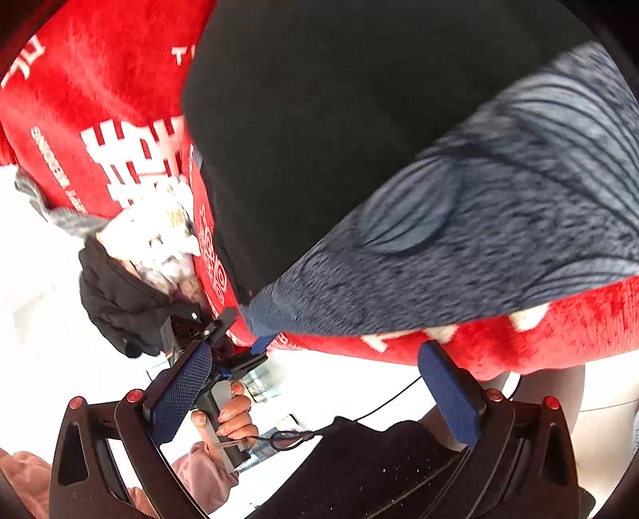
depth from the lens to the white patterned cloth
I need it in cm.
approximately 59.4 cm
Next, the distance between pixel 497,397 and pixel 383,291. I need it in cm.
approximately 6.3 cm
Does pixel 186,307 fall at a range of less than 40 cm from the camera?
no
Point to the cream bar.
I don't see any cream bar in this image.
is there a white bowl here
no
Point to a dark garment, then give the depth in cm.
116,304, 64.8 cm
